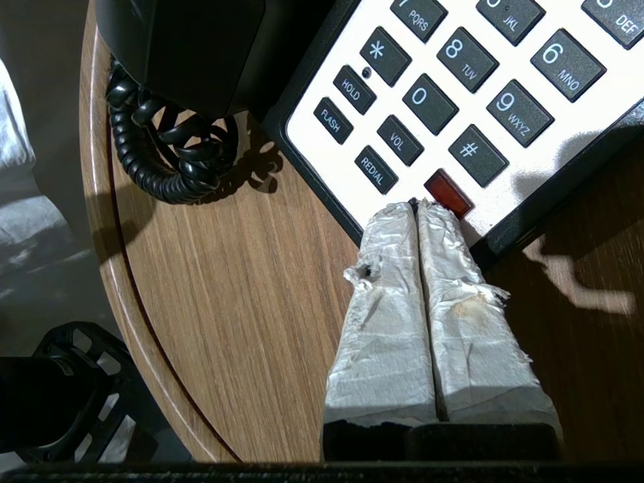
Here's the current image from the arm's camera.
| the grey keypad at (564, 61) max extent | 1.5 cm |
